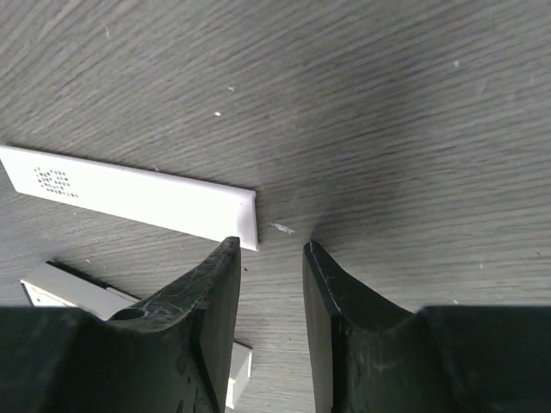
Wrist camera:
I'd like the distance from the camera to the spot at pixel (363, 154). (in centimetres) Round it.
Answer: 12
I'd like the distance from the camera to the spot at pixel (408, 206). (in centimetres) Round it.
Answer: 12
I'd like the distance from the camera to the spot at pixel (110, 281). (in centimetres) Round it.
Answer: 23
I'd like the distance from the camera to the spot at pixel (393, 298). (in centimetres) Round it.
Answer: 15
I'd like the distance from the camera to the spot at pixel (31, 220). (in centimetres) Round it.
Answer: 23
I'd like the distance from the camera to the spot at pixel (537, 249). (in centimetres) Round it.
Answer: 11
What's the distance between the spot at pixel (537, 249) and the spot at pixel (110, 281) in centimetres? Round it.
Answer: 22
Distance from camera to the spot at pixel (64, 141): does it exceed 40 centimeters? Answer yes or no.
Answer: no
